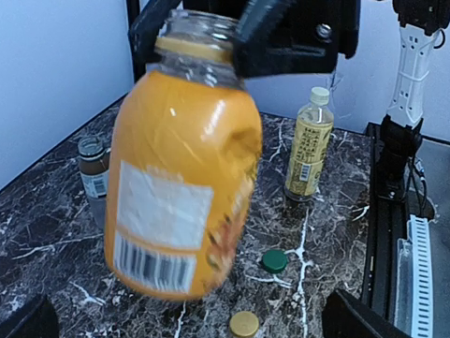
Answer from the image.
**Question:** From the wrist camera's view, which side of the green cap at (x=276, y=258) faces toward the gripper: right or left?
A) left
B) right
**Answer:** A) left

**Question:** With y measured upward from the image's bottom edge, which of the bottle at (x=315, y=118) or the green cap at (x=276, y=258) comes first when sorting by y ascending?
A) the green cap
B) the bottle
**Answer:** A) the green cap

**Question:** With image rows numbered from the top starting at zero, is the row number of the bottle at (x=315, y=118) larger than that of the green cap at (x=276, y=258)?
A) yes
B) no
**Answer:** B) no

